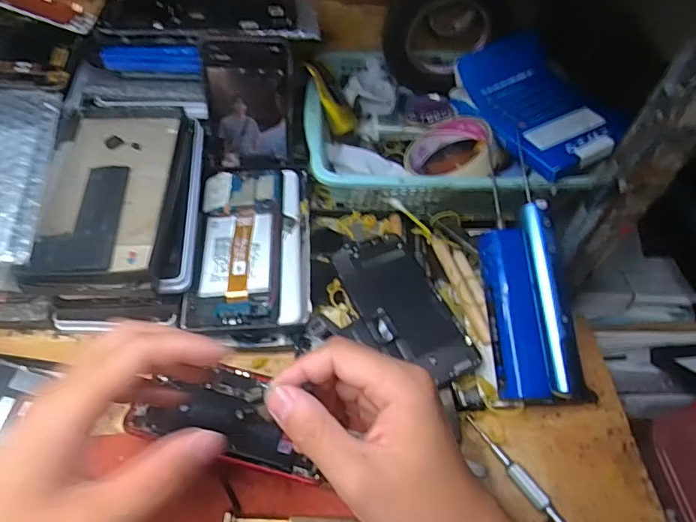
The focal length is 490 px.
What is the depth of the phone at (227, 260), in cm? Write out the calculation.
Edges: (236, 171), (230, 329)
Physical size across the line of sight ≈ 13.8 cm
Size in pixels = √((236 - 230)² + (329 - 171)²) = 158 px
Depth = focal length × physical size / size in pixels = 490 × 13.8 / 158 = 42.8 cm
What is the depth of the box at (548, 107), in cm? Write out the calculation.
Edges: (472, 52), (592, 164)
Physical size across the line of sight ≈ 15.8 cm
Size in pixels = √((592 - 472)² + (164 - 52)²) = 164 px
Depth = focal length × physical size / size in pixels = 490 × 15.8 / 164 = 47.2 cm
